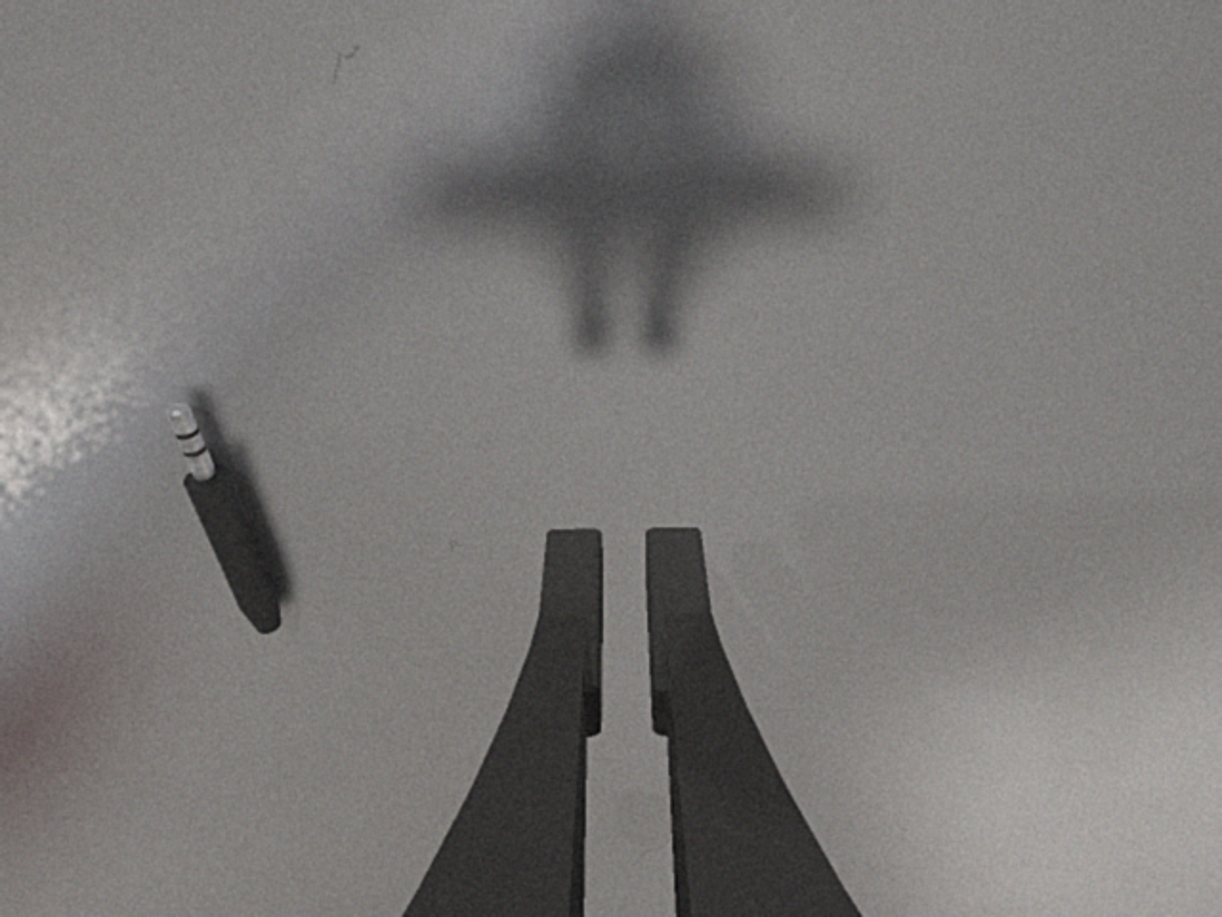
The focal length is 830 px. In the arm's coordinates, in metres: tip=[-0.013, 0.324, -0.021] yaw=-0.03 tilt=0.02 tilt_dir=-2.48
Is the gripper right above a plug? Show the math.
Plug: at (226, 526)
Spot straight below the gripper: (624, 424)
Error right in the picture ≈ -0.069 m
Error up in the picture ≈ -0.016 m
Picture right, in the arm's axes = (cos(yaw), sin(yaw)) = (cos(-0.03), sin(-0.03)) = (1.000, -0.030)
Picture up, in the arm's axes = (-sin(yaw), cos(yaw)) = (0.030, 1.000)
Move = error right * picture right + error up * picture up = -0.069 * (1.000, -0.030) + (-0.016) * (0.030, 1.000) = (-0.069, -0.014) m
Target = tip + move = (-0.013, 0.324) + (-0.069, -0.014) = (-0.082, 0.310) m
Length of the move = sqrt((-0.069)^2 + (-0.014)^2) = 0.070 m
Lined up (within 0.02 m)? 0.070 >= 0.02, so no
